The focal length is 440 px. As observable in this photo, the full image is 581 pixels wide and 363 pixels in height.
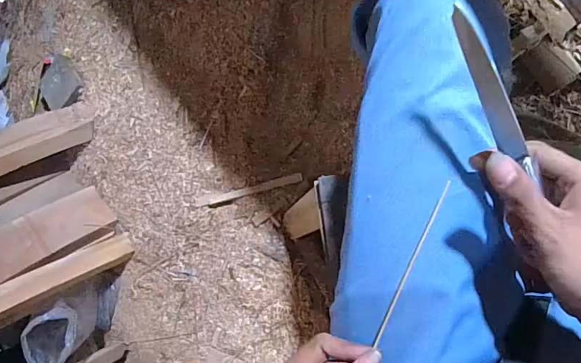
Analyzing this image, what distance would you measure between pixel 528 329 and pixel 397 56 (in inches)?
10.00

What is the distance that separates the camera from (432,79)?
0.302m

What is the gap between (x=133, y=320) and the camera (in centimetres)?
102.5

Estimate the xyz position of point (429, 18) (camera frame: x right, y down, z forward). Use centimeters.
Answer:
(9.8, -12.5, 30.8)

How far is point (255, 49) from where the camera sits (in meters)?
0.946

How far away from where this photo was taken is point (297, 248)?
2.752ft

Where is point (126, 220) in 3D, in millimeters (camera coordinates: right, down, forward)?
(-408, 84, 1035)

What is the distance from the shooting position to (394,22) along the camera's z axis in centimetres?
33.0

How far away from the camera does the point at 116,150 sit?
1063 mm

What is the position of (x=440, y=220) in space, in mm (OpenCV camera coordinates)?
(105, 27, 297)

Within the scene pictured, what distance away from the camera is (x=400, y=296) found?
12.03 inches

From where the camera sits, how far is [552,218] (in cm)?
22.9

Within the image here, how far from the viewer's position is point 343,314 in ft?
1.128
